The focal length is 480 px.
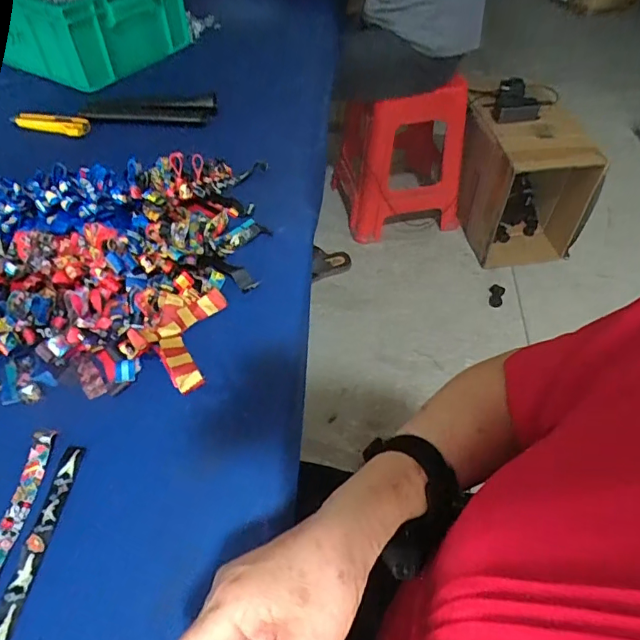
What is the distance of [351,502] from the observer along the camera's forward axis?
30.7 centimetres

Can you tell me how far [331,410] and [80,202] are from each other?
0.834 meters

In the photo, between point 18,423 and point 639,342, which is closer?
point 639,342

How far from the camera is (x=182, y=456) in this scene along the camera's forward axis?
456 millimetres

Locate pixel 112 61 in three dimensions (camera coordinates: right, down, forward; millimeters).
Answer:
(-401, -500, 945)

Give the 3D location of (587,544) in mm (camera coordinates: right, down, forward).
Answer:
(112, 94, 197)

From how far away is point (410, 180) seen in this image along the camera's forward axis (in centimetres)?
192.8

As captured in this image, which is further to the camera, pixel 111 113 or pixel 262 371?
pixel 111 113

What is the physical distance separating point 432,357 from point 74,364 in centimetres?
107.9

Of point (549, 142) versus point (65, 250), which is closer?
point (65, 250)

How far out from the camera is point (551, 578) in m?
0.204

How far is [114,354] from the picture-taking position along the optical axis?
513 millimetres

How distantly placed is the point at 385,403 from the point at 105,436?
3.194 feet

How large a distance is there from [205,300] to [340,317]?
3.086 feet

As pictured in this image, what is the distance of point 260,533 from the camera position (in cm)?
41.4

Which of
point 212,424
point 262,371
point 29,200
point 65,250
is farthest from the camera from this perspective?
point 29,200

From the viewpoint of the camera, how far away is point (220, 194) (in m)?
0.706

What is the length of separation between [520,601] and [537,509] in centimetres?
4.2

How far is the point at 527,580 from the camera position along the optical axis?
0.694 ft

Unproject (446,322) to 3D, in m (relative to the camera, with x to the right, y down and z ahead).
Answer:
(0.397, 0.009, 1.492)

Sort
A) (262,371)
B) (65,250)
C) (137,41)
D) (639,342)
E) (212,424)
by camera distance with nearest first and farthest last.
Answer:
(639,342), (212,424), (262,371), (65,250), (137,41)

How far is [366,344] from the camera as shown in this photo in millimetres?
1405

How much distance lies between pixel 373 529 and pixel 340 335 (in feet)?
3.637
